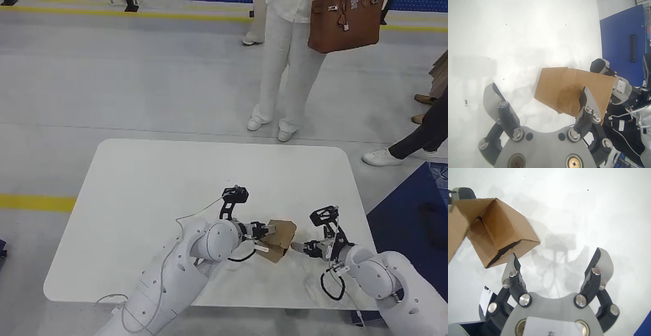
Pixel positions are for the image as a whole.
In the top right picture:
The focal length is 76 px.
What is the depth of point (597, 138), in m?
0.070
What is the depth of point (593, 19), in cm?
29.9
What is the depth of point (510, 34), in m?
0.155
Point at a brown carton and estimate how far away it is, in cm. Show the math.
Position in the image: (558, 82)
Opposite edges: (538, 82), (608, 100)
Size in the image = sqrt((608 - 538)^2 + (100 - 82)^2) = 72 px
Real size ≈ 14.4 cm
Distance = focal length * real size / size in the image = 76 * 14.4 / 72 = 15.2 cm
